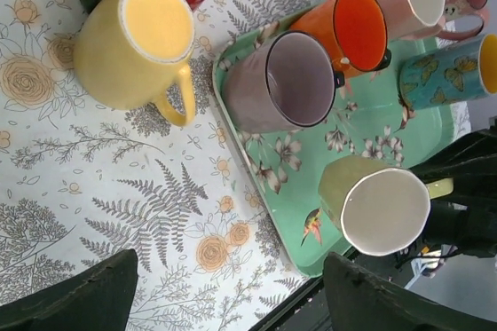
Which image direction, left or right, takes a centred tool toward the green tray at x=353, y=129? right
Assuming grippers parked at each side edge of the image and the closer one picks things up, will the right gripper pick up the green tray at x=353, y=129? yes
